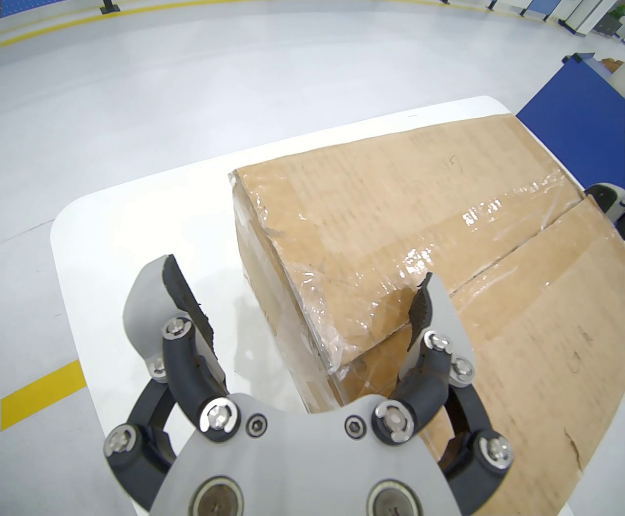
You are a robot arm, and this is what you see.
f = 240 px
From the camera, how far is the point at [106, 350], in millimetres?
Its depth is about 217 millimetres.

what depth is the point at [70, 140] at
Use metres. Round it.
About 1.06 metres.

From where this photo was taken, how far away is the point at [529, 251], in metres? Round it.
About 0.15 metres from the camera.

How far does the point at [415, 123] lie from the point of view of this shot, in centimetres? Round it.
47 centimetres.

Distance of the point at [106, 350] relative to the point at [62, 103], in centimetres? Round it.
Best guess: 175 centimetres.

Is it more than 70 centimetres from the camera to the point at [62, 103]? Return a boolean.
true

